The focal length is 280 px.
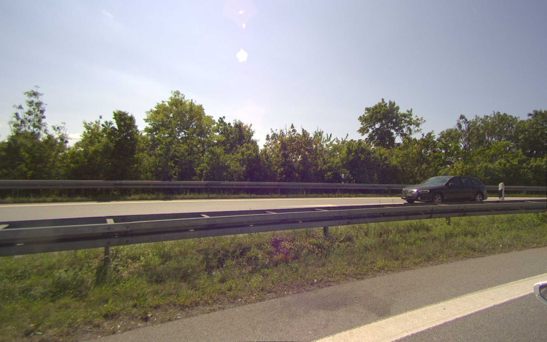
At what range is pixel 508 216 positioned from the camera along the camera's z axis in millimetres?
8591

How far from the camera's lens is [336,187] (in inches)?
695

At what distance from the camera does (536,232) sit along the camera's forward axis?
692 cm

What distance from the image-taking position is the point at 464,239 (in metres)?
5.88

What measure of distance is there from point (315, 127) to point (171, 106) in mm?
13340

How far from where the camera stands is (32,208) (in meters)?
8.65

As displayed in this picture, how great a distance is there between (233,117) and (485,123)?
30.2 m

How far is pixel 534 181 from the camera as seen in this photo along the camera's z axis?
2534 centimetres

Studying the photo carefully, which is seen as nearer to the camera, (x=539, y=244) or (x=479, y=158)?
(x=539, y=244)

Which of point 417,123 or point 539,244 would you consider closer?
point 539,244

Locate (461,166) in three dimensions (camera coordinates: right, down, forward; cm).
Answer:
(1545, -56, 2337)

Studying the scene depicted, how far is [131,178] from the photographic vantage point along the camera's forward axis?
14.2 metres

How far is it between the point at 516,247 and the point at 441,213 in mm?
1631

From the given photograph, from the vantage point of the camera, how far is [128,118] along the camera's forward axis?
48.4ft

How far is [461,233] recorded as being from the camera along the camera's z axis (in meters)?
6.56

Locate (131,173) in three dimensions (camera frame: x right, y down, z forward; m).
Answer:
(-7.15, 0.00, 13.91)

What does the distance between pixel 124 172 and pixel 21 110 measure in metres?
6.07

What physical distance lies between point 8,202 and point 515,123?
1705 inches

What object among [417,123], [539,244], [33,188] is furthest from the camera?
[417,123]

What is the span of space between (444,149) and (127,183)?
27614 millimetres

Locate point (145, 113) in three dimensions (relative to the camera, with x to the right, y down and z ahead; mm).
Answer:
(-9072, -3950, 19521)

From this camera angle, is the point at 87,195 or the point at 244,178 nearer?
the point at 87,195

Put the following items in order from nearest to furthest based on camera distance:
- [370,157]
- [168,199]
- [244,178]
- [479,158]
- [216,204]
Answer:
[216,204] → [168,199] → [244,178] → [370,157] → [479,158]
